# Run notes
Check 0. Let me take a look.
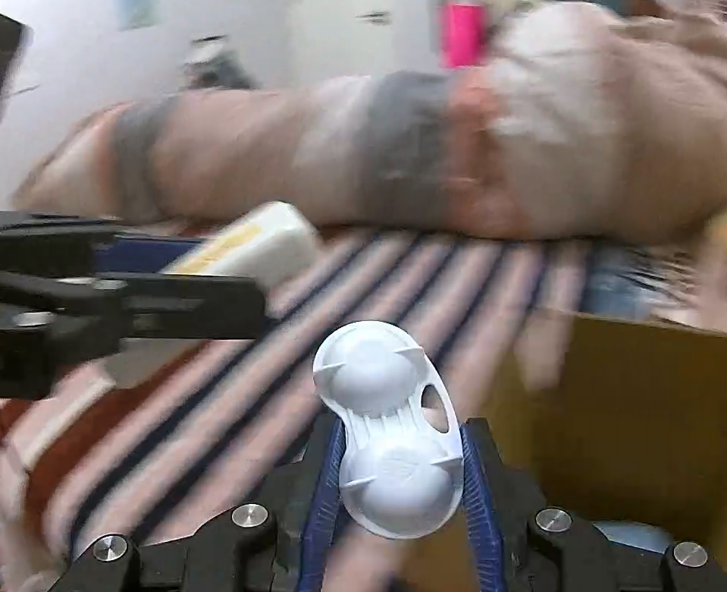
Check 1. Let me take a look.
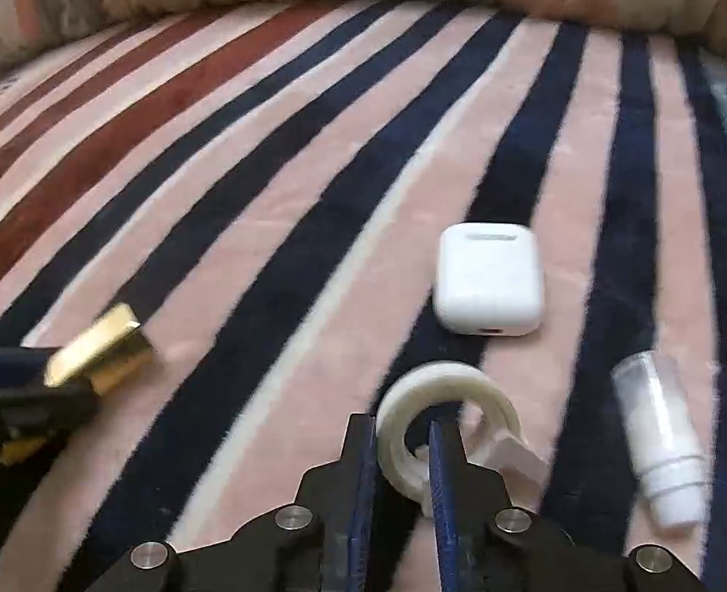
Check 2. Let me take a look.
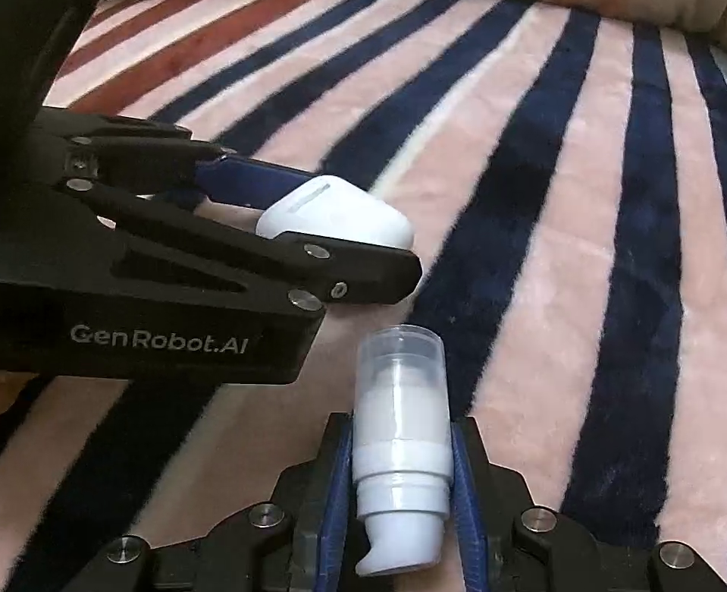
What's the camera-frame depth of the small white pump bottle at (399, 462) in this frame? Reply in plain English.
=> The camera sees the small white pump bottle at (399, 462) at a depth of 10.5 cm.
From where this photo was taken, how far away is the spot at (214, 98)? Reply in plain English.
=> As far as I can tell, the spot at (214, 98) is 27.0 cm from the camera.
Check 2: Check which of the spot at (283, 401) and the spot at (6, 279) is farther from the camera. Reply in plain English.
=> Of the pair the spot at (283, 401) and the spot at (6, 279), the one farther out is the spot at (283, 401).
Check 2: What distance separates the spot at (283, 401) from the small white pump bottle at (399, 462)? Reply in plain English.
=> The Euclidean distance from the spot at (283, 401) to the small white pump bottle at (399, 462) measures 4.9 cm.
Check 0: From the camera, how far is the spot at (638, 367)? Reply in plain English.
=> The estimated depth of the spot at (638, 367) from the camera is 21.1 cm.
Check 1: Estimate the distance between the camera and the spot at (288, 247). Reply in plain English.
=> The spot at (288, 247) is at a depth of 21.7 cm.
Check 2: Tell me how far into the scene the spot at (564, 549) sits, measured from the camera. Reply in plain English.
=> The spot at (564, 549) lies at roughly 6.5 cm from the camera.
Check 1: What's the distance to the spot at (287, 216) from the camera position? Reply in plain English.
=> The spot at (287, 216) sits 23.2 cm from the camera.
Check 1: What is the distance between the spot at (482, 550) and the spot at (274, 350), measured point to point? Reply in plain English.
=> The distance separating the spot at (482, 550) and the spot at (274, 350) is roughly 12.6 cm.
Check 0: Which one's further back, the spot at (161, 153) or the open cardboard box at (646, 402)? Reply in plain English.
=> Of the pair the spot at (161, 153) and the open cardboard box at (646, 402), the one farther out is the spot at (161, 153).
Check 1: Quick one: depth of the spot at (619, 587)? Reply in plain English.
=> The range from the camera to the spot at (619, 587) is 5.8 cm.
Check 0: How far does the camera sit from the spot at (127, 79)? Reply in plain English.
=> The spot at (127, 79) lies at roughly 225.5 cm from the camera.
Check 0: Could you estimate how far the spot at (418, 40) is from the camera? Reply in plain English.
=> The depth of the spot at (418, 40) is 290.6 cm.
